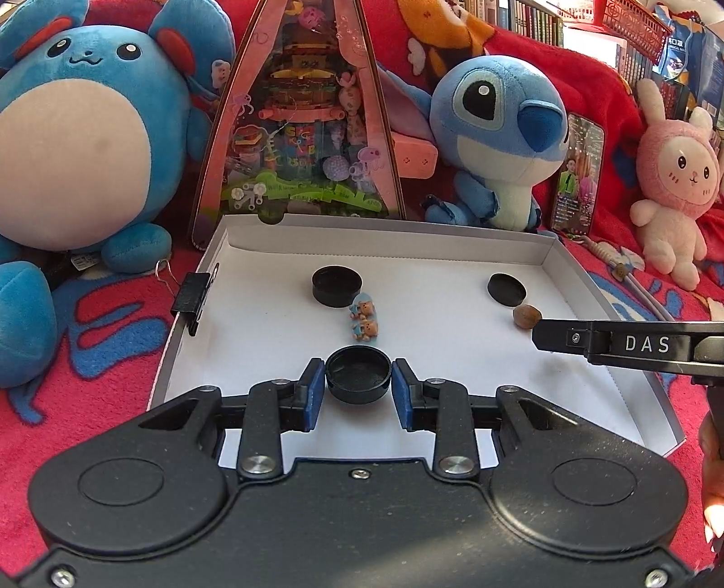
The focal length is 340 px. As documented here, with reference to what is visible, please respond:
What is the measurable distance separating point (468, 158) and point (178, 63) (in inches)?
9.64

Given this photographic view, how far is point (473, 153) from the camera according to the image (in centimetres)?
25.3

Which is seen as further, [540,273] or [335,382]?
[540,273]

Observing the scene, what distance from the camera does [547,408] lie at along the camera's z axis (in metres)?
0.082

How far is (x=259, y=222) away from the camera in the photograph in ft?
0.819

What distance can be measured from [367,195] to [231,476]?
0.760ft

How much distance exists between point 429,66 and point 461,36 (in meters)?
0.050

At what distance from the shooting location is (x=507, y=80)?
0.699 feet

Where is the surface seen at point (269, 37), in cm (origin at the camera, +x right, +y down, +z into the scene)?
(-5.8, -15.9, 16.9)

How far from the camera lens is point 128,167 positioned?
173 millimetres

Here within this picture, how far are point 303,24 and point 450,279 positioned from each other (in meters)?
0.220

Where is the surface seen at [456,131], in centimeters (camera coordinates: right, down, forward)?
(7.9, -12.4, 24.6)

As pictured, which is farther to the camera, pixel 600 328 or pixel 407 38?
pixel 407 38

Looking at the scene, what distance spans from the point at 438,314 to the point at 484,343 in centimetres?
3.9

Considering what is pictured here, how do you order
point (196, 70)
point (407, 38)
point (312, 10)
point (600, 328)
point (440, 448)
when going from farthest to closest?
point (407, 38) → point (196, 70) → point (312, 10) → point (600, 328) → point (440, 448)

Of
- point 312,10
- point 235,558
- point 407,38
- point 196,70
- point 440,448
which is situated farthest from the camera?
point 407,38

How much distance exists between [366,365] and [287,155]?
0.545 ft

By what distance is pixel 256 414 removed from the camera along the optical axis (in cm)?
8.0

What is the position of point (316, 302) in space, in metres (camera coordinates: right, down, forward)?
(-0.028, 0.012, 0.224)

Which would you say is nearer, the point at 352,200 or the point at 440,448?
the point at 440,448

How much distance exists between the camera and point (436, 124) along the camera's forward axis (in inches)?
10.15

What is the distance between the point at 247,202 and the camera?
0.247 metres

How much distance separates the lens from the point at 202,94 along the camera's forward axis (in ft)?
0.667
